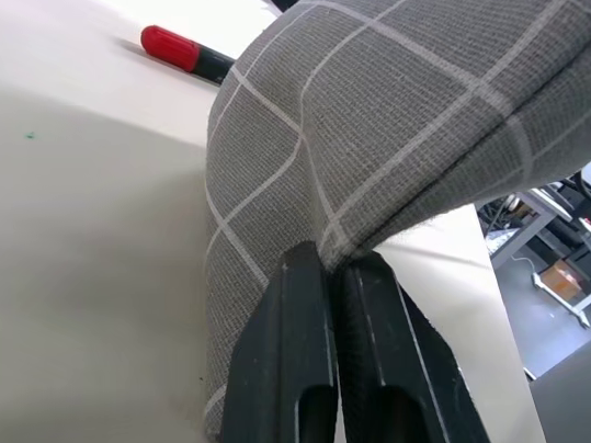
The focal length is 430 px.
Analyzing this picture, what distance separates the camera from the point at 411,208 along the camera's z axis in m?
0.08

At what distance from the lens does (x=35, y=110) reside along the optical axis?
0.16 metres

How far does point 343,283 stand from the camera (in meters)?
0.07

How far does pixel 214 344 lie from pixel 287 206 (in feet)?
0.13

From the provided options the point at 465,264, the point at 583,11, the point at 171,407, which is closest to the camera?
the point at 583,11

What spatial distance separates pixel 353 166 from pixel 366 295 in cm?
2.9

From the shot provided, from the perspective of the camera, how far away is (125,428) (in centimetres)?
9.1

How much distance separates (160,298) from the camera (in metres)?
0.12

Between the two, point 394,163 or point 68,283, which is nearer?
point 394,163

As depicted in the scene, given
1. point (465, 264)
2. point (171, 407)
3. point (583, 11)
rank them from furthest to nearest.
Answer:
point (465, 264) → point (171, 407) → point (583, 11)

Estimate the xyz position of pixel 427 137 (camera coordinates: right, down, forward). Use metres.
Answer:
(0.024, -0.015, 0.079)

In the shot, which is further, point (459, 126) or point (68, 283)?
point (68, 283)

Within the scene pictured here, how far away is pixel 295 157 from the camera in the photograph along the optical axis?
11.7 centimetres

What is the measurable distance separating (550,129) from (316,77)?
0.06 metres

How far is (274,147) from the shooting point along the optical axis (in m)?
0.13

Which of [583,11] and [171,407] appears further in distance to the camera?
[171,407]

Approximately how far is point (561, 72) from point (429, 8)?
3.6 centimetres

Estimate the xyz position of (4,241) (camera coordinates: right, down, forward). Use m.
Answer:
(-0.075, 0.005, 0.110)

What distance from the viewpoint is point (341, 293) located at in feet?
0.24

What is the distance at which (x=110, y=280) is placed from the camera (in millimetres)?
117

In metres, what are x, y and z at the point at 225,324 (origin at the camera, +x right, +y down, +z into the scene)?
(-0.018, 0.027, 0.113)

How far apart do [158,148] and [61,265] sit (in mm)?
83

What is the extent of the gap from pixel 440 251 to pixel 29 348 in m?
0.24
